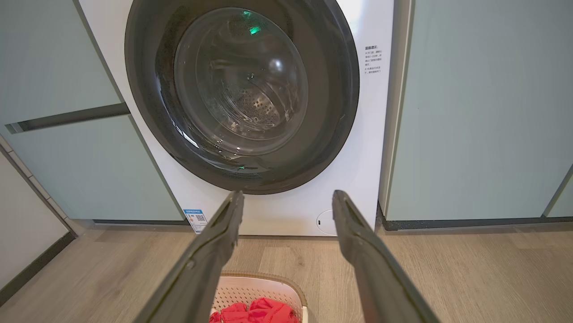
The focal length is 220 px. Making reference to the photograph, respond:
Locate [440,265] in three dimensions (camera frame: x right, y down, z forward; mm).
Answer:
(425, 287, 588)

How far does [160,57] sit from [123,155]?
0.355 metres

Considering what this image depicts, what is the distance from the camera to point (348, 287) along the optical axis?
0.574 metres

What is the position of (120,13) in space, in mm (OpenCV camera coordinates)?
(-342, -305, 442)

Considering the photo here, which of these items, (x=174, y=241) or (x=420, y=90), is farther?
(x=174, y=241)

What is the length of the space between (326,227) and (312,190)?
149mm

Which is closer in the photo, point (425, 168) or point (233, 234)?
point (233, 234)

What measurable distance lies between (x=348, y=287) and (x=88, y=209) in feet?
3.165

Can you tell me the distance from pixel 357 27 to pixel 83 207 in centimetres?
108.6

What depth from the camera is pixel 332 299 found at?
55.2 centimetres

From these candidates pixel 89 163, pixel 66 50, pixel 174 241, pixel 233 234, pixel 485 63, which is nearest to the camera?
pixel 233 234

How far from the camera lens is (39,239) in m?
0.792

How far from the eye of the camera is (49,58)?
51.2 centimetres

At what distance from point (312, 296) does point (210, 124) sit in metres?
0.513

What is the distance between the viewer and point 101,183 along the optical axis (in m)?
0.731

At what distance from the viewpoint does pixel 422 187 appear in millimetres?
570

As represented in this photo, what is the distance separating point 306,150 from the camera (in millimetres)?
509

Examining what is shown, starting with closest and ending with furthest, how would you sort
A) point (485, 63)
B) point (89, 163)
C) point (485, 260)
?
point (485, 63) → point (485, 260) → point (89, 163)

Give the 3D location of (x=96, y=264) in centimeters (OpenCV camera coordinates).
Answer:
(-68.0, 37.8, 77.0)

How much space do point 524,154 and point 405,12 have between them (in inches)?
17.39

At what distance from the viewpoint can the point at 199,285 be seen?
6.8cm

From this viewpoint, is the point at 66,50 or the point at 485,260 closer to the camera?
the point at 66,50

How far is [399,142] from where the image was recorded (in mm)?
514
